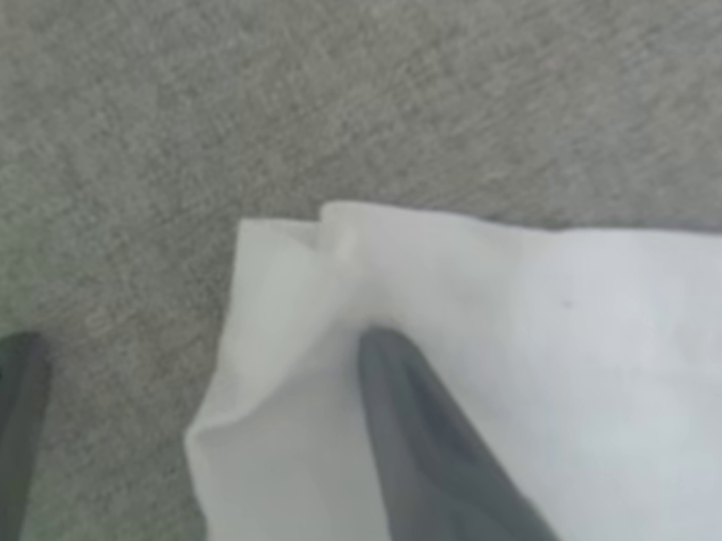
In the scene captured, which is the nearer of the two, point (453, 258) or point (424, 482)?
point (424, 482)

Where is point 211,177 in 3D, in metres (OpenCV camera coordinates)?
(-0.019, -0.012, 0.099)

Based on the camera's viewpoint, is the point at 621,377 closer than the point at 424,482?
No

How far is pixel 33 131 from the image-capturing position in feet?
0.31

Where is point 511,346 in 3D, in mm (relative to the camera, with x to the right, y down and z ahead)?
(19, 10, 107)

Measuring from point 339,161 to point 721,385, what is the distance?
0.06 metres

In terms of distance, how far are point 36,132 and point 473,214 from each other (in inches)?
2.24

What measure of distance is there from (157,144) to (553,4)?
0.05 meters

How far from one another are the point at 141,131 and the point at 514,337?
0.06 metres

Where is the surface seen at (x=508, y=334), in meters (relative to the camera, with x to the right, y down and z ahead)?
(0.019, 0.008, 0.107)

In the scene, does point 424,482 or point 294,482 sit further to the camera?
point 294,482

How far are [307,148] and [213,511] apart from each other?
0.05m

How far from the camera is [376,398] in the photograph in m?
0.09

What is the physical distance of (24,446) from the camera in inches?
3.31

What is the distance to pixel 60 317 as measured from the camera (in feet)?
0.31

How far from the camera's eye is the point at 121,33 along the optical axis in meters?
0.10

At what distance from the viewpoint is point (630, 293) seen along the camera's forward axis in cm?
10.9

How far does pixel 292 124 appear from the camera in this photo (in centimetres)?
10.0

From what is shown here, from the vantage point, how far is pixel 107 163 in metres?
0.10

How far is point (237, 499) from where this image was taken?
102 mm

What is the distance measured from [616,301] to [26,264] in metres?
0.08
